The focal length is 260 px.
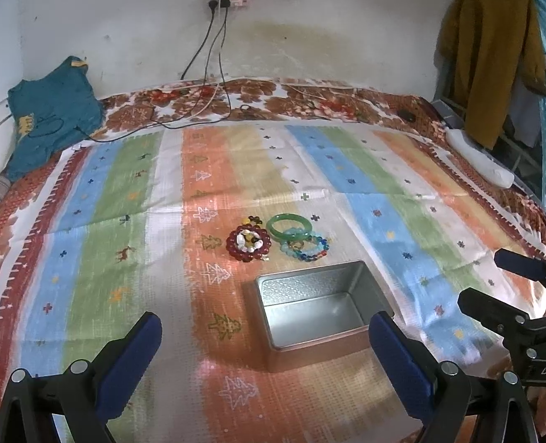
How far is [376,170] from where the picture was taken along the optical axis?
63.8cm

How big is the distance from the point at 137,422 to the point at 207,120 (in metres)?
0.798

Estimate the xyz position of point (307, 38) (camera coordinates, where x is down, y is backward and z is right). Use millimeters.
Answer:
(-818, -912, 158)

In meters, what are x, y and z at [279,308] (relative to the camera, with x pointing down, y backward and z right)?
(0.109, -0.310, 0.009)

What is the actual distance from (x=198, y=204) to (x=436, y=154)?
908 millimetres

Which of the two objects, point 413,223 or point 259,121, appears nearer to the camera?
point 413,223

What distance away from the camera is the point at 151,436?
16.2 cm

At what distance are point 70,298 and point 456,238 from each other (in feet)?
2.433

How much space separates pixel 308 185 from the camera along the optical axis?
0.535m

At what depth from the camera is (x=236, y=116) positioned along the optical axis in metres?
0.809

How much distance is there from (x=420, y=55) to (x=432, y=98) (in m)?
0.283

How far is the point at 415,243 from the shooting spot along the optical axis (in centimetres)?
44.2

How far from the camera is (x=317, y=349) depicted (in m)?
0.229

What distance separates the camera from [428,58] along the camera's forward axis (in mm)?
1004

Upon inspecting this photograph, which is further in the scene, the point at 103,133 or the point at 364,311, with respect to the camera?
the point at 103,133

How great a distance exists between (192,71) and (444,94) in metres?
1.338

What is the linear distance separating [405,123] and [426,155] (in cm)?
25.5

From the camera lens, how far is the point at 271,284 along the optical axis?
286 millimetres

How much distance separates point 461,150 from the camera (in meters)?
0.886

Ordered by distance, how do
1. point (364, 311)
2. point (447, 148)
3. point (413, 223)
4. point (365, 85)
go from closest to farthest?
point (364, 311) → point (413, 223) → point (447, 148) → point (365, 85)

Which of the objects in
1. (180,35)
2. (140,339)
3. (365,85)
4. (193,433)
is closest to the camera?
(140,339)

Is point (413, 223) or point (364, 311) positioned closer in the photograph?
point (364, 311)

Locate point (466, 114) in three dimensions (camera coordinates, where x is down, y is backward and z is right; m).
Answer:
(-0.540, -0.883, 0.923)
